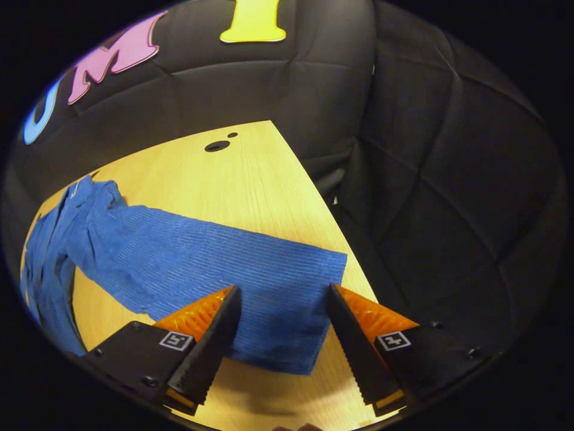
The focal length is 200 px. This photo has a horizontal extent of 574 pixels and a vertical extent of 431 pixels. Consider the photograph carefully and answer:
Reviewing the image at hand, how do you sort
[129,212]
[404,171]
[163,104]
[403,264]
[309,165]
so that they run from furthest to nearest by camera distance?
[309,165], [403,264], [404,171], [163,104], [129,212]

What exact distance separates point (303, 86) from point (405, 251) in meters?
0.64

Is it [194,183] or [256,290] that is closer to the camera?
[256,290]

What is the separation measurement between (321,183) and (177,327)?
0.75 metres

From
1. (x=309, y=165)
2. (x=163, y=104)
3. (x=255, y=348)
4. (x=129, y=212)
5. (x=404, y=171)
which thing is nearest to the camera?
(x=255, y=348)

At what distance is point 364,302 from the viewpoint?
10.7cm

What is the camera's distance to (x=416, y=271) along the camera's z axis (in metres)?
0.48

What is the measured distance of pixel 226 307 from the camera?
0.343 feet

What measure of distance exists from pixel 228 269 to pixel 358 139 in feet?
2.12

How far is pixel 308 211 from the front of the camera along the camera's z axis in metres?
0.21

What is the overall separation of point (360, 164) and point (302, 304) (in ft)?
2.07

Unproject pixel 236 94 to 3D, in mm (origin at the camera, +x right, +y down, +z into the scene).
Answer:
(-130, -365, 400)

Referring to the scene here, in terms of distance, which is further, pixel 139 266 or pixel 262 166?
pixel 262 166

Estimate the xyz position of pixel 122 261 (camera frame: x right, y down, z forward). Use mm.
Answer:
(-183, 57, 149)

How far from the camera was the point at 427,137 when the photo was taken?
352 millimetres

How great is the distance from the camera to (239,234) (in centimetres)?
18.3

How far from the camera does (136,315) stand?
11.1 centimetres

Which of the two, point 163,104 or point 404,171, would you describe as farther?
point 404,171

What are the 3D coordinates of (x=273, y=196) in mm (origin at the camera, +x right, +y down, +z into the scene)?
(-17, -26, 235)

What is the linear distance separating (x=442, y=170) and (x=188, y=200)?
53.9 centimetres

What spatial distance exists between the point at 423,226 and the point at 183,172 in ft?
1.97

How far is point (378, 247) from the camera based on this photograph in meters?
0.65

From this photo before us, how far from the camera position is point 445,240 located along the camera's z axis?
376 mm
